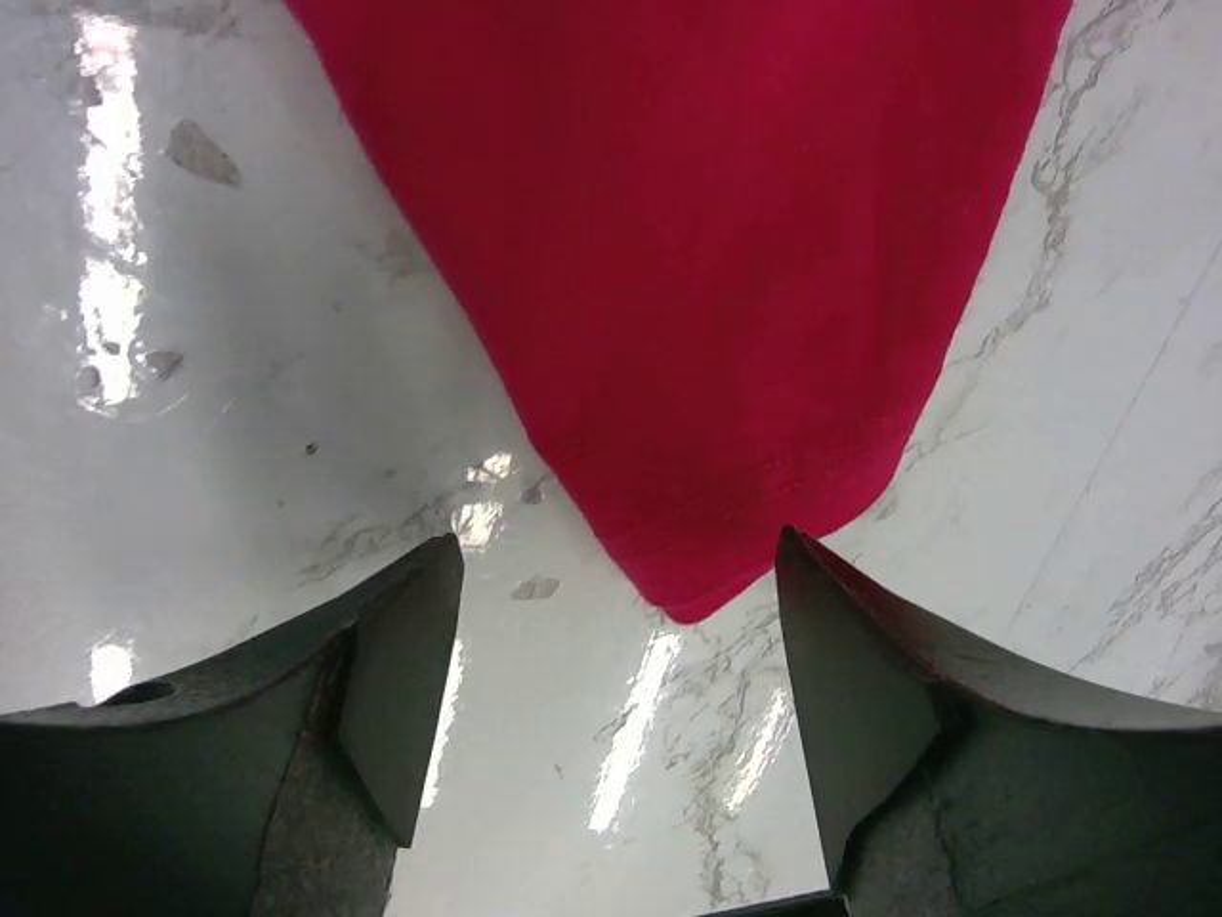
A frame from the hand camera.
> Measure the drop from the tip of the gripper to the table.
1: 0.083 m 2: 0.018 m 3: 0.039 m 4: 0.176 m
2
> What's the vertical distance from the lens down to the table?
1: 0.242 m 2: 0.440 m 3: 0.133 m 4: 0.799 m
3
